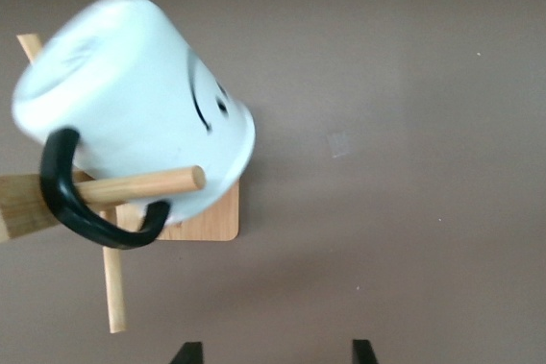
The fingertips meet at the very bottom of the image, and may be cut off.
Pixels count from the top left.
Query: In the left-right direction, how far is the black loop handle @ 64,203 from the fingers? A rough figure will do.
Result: 8 centimeters left to line up with the black loop handle @ 64,203.
